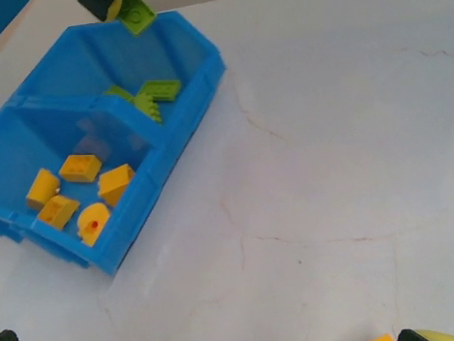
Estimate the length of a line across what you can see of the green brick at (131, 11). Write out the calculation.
Real span ≈ 2.8 cm
Opposite edges: (122, 21), (142, 1)
Apparent span = √((142 − 122)² + (21 − 1)²) = 28 px
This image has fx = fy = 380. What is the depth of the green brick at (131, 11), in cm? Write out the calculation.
Distance from the camera = focal length × real span / apparent span = 380 × 2.8 / 28 = 38.0 cm
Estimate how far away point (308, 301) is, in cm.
31.9
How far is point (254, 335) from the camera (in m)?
0.32
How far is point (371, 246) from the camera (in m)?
0.32
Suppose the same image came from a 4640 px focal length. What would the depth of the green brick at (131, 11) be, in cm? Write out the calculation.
Distance from the camera = focal length × real span / apparent span = 4640 × 2.8 / 28 = 464.0 cm
